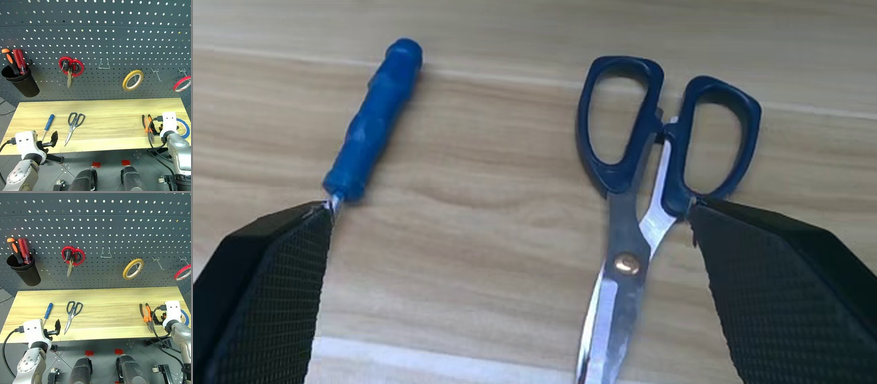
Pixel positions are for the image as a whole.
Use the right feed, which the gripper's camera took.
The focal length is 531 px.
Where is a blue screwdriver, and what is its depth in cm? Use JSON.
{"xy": [373, 120], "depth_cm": 25.6}
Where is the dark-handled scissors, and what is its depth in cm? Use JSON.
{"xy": [627, 233], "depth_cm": 23.3}
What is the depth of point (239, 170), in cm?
26.4
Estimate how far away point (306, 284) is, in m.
0.089
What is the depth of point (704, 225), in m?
0.099
